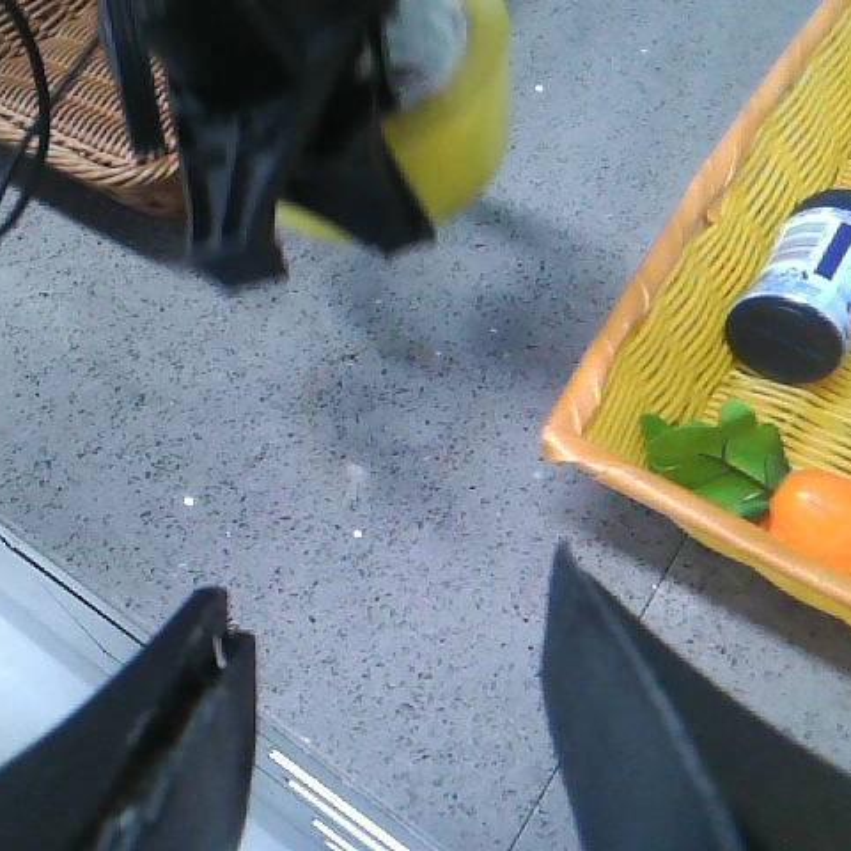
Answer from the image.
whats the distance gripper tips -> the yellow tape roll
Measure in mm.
My estimate: 216 mm.
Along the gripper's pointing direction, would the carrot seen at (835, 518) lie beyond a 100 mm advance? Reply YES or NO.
YES
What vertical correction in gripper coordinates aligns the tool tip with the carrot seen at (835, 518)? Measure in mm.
Move the gripper 68 mm down.
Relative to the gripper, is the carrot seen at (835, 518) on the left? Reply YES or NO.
NO
